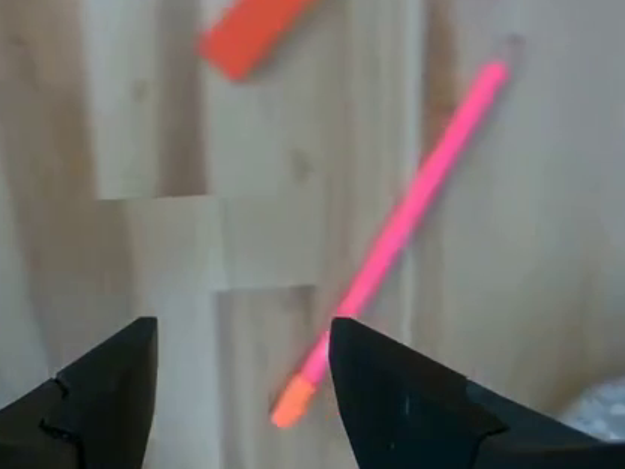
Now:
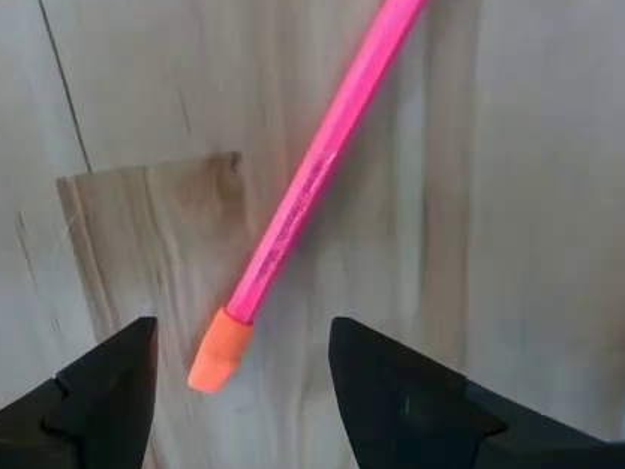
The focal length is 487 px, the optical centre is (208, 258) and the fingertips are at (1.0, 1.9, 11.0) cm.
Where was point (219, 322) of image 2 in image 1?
[295, 383]
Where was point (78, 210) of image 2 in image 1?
[221, 313]
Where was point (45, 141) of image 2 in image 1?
[209, 270]
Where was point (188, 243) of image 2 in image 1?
[280, 335]
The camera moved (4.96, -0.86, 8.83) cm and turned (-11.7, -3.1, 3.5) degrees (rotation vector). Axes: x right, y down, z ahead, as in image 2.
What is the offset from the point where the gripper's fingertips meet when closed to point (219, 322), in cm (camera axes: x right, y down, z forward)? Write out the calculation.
In image 1: (295, 383)
Lens distortion: small
With the camera's turn undone = (295, 383) rotated by (11.7, 3.1, -3.5) degrees = (324, 276)
Disparity in x = 324 - 219 = 105 px
Pixels from centre = 324 - 208 = 116 px
Depth = (focal length × move right - pixels from centre × move ahead) / disparity = (487 × 4.96 - 116 × 8.83) / 105 = (2415.52 - 1024.28) / 105 = 1391.24 / 105 = 13.2 cm
Right of the camera = (x - centre x) × depth / focal length = (219 - 208) × 13.2 / 487 = 0.3 cm
Down from the camera = (y - centre y) × depth / focal length = (322 - 258) × 13.2 / 487 = 1.7 cm
From the fingertips = (right, down, depth) - fingertips = (0.3, 1.7, 13.2) - (1.0, 1.9, 11.0) = (-0.7, -0.2, 2.2) cm
Between the fingers? no
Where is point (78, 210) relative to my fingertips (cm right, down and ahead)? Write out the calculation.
In image 1: (221, 313)
Lens distortion: small
With the camera's turn undone = (221, 313) rotated by (11.7, 3.1, -3.5) degrees = (248, 212)
Disparity in x = 248 - 78 = 170 px
Pixels from centre = 248 - 208 = 40 px
Depth = (focal length × move right - pixels from centre × move ahead) / disparity = (487 × 4.96 - 40 × 8.83) / 170 = (2415.52 - 353.2) / 170 = 2062.32 / 170 = 12.1 cm
Right of the camera = (x - centre x) × depth / focal length = (78 - 208) × 12.1 / 487 = -3.2 cm
Down from the camera = (y - centre y) × depth / focal length = (210 - 258) × 12.1 / 487 = -1.2 cm
From the fingertips = (right, down, depth) - fingertips = (-3.2, -1.2, 12.1) - (1.0, 1.9, 11.0) = (-4.2, -3.1, 1.1) cm
Between the fingers? no
